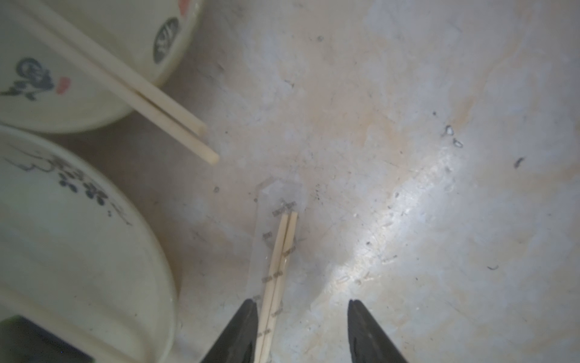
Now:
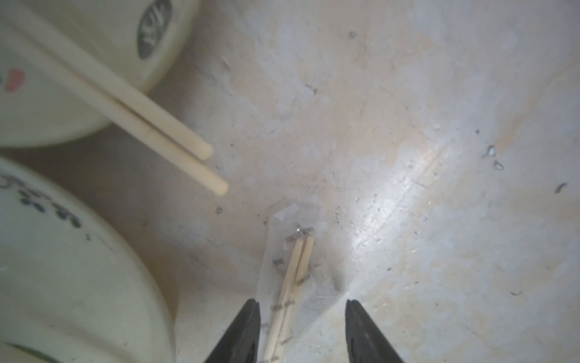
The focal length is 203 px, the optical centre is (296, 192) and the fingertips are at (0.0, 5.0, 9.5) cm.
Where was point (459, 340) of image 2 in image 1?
[443, 317]
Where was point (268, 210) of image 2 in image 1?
[258, 188]
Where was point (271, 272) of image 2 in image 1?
[261, 246]
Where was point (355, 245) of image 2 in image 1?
[335, 220]
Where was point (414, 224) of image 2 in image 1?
[387, 200]
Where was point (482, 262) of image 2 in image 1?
[455, 236]
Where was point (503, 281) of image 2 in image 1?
[478, 255]
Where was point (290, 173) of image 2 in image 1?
[275, 155]
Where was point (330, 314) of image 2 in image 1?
[318, 288]
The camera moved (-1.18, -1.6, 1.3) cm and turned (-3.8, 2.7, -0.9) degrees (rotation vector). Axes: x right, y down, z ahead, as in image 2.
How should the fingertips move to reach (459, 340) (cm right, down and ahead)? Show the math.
In image 1: (443, 317)
Lens distortion: small
With the camera's turn undone = (443, 317) rotated by (3.8, -2.7, 0.9) degrees = (422, 298)
Shift in y = 298 − 340 = -42 px
Pixels from centre = 298 − 192 = 106 px
Depth = (focal length × move down − pixels from centre × move ahead) / shift = (203 × (-1.6) − 106 × 1.3) / (-42) = (-324.8 − 137.8) / (-42) = -462.6 / (-42) = 11.0 cm
Right of the camera ≈ 8.8 cm
Down from the camera ≈ 7.5 cm
From the fingertips = (right, down, depth) − fingertips = (8.8, 7.5, 11.0) − (0.0, 5.0, 9.5) = (8.8, 2.5, 1.5) cm
Between the fingers? no
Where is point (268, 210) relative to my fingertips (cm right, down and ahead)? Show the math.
In image 1: (258, 188)
Lens distortion: small
With the camera's turn undone = (258, 188) rotated by (3.8, -2.7, 0.9) degrees = (248, 174)
Shift in y = 174 − 210 = -36 px
Pixels from centre = 174 − 192 = -18 px
Depth = (focal length × move down − pixels from centre × move ahead) / shift = (203 × (-1.6) − (-18) × 1.3) / (-36) = (-324.8 − (-23.4)) / (-36) = -301.4 / (-36) = 8.4 cm
Right of the camera = (x − centre x) × depth / focal length = (268 − 296) × 8.4 / 203 = -1.2 cm
Down from the camera = (y − centre y) × depth / focal length = (210 − 192) × 8.4 / 203 = 0.7 cm
From the fingertips = (right, down, depth) − fingertips = (-1.2, 0.7, 8.4) − (0.0, 5.0, 9.5) = (-1.2, -4.3, -1.1) cm
Between the fingers? no
